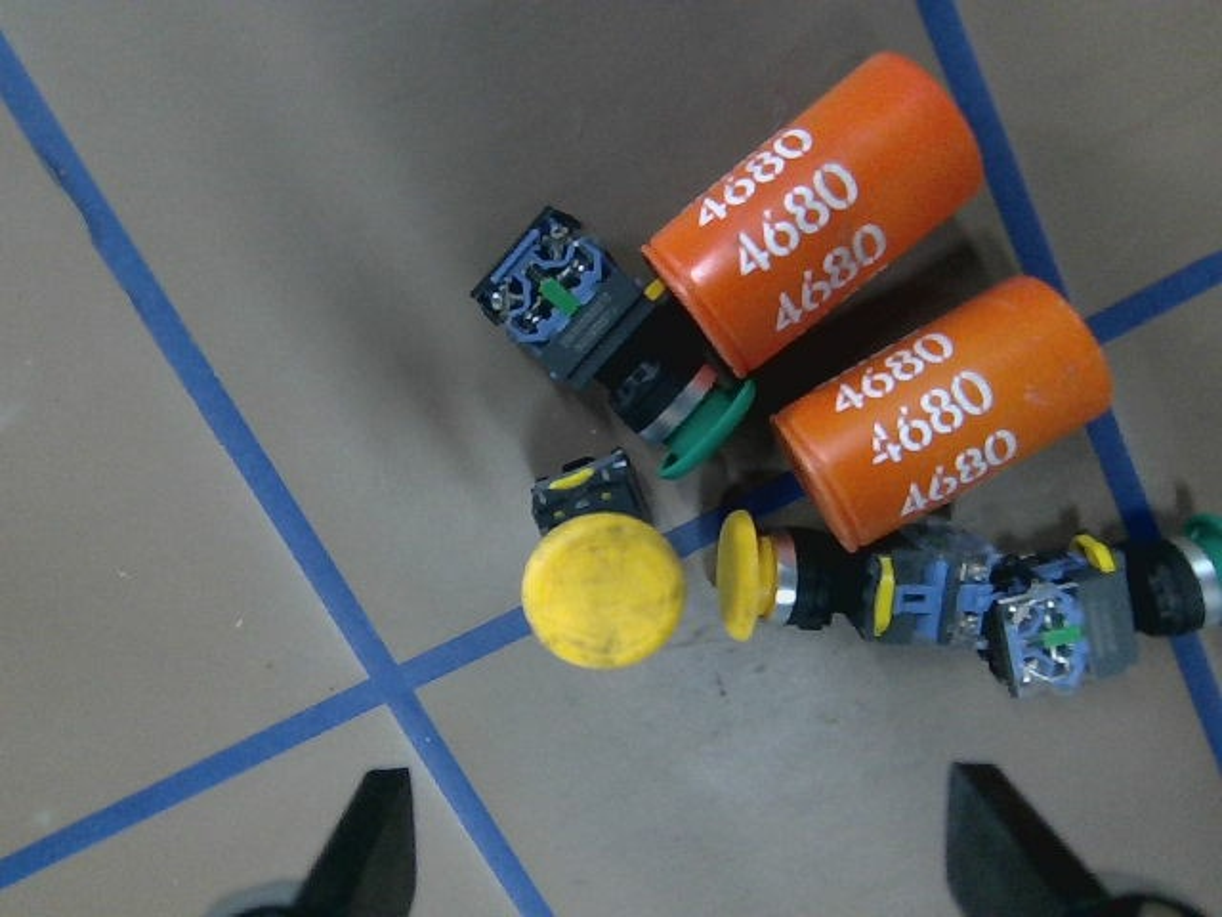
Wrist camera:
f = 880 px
Would the orange cylinder at (1007, 373) make it through a 0.018 metres-wide passage?
nope

More than 0.02 metres wide: is that true of the yellow-capped button at (604, 591)?
yep

How long is the orange cylinder at (1007, 373), measured along its longest visible side? In m, please.
0.082 metres

